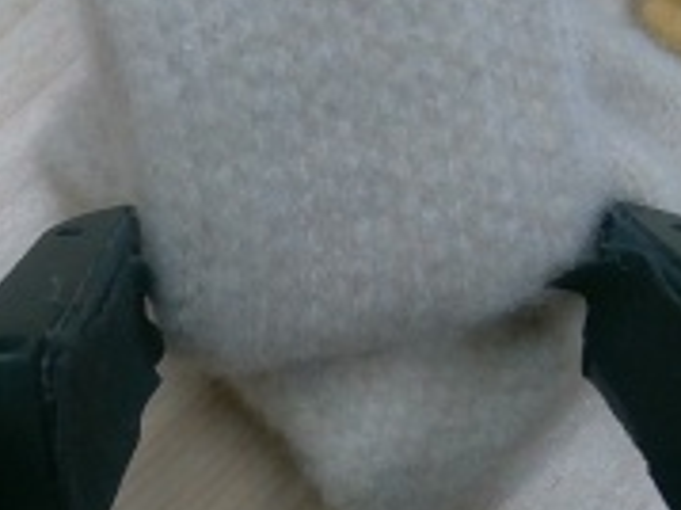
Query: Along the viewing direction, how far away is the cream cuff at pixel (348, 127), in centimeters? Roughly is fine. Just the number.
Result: 9
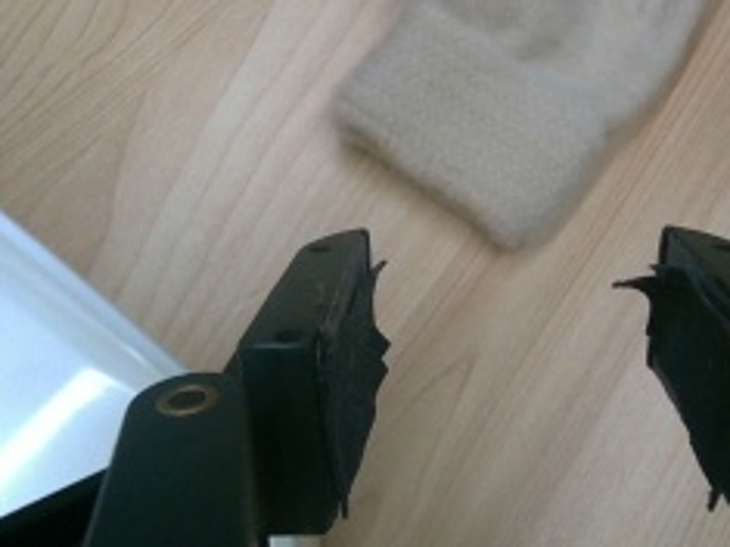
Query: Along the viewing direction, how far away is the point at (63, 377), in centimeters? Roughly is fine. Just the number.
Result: 20
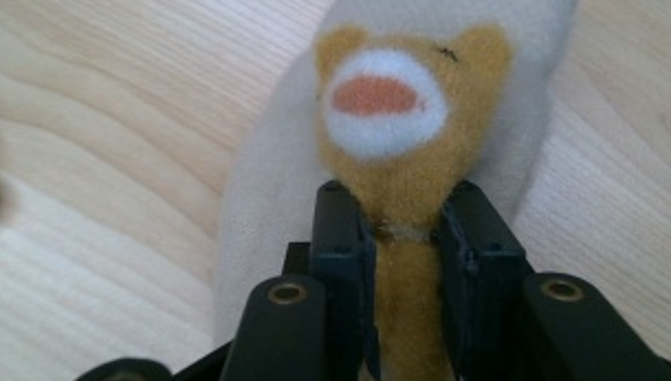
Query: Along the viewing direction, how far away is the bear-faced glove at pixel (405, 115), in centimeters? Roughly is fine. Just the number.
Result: 9
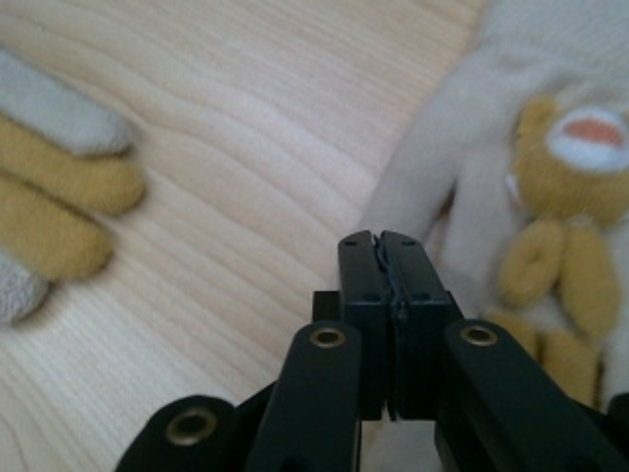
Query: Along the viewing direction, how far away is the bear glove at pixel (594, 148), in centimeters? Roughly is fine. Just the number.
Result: 11
